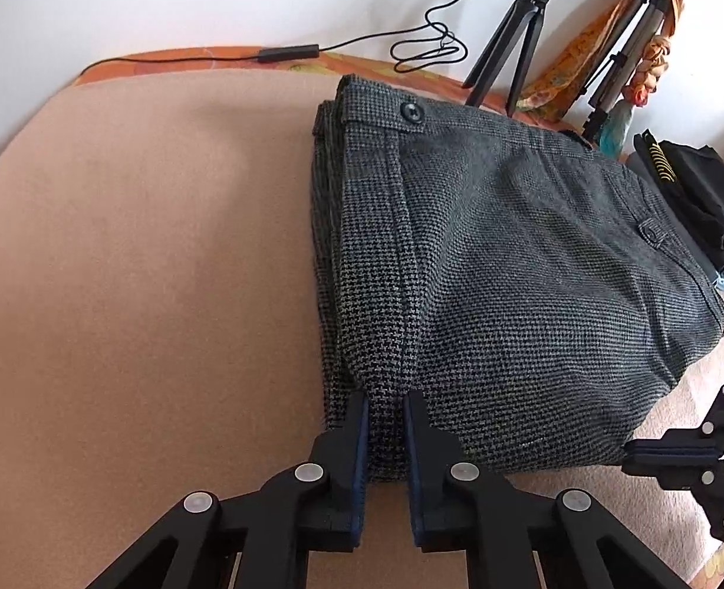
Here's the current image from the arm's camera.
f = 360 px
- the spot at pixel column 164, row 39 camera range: 32.1 cm.
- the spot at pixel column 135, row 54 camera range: 31.4 cm.
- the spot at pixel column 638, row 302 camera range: 19.2 cm.
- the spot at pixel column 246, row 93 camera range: 28.1 cm.
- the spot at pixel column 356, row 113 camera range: 20.8 cm.
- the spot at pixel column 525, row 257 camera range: 19.5 cm.
